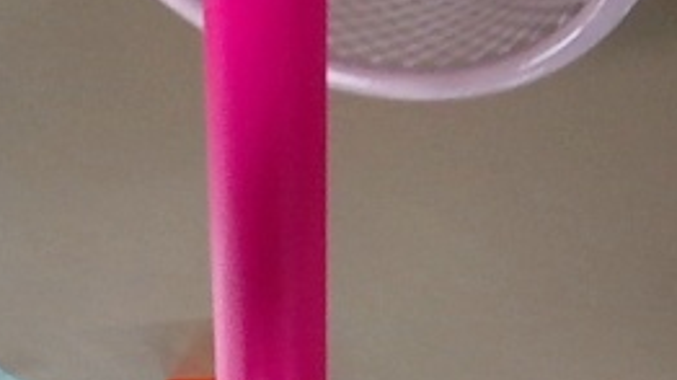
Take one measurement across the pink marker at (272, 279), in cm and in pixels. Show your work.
True size ≈ 1.3 cm
Opposite edges: (213, 279), (324, 279)
Size in pixels = 324 - 213 = 111 px
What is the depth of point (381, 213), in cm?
38.4
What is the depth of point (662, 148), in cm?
29.9
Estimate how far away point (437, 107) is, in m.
0.32
